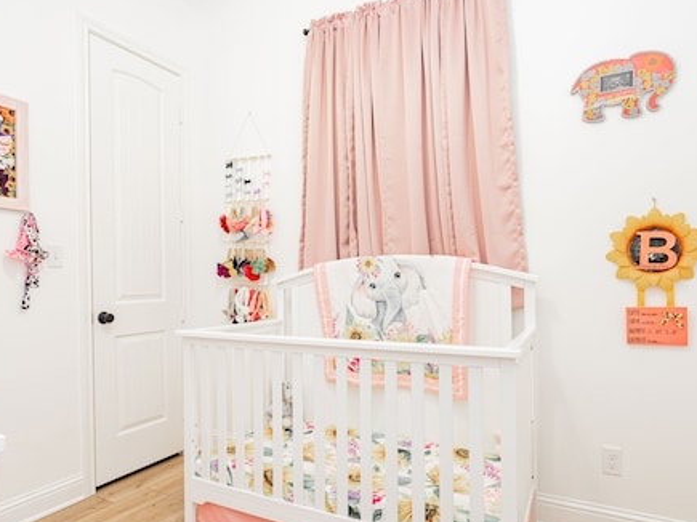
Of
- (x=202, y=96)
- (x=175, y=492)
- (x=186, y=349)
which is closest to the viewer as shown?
(x=186, y=349)

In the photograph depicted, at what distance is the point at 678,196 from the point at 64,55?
256 centimetres

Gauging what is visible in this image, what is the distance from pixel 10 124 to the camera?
1973 millimetres

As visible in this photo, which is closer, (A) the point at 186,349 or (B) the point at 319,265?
(A) the point at 186,349

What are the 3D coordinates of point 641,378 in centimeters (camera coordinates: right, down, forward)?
(108, 44, 184)

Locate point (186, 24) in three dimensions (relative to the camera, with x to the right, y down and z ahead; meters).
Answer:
(-0.92, -1.34, 2.85)

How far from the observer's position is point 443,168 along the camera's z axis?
2.11 metres

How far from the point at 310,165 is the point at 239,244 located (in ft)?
2.05

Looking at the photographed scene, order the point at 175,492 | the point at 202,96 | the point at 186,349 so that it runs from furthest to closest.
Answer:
the point at 202,96 → the point at 175,492 → the point at 186,349

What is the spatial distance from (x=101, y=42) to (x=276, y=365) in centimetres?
183

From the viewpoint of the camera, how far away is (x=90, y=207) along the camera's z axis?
2291 mm

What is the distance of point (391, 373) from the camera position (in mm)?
1495

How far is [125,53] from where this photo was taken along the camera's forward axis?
2.49 m

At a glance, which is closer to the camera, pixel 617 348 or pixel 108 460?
pixel 617 348

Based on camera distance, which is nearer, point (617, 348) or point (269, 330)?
point (617, 348)

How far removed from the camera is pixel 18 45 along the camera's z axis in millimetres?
2024

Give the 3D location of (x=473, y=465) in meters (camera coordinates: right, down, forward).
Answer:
(0.34, 0.56, 1.33)

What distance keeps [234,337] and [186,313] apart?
3.91 feet

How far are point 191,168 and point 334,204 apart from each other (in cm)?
102

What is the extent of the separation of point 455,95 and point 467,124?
0.42ft

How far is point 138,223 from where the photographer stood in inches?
99.8

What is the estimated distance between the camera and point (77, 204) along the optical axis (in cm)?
223

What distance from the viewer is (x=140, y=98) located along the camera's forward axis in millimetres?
2571
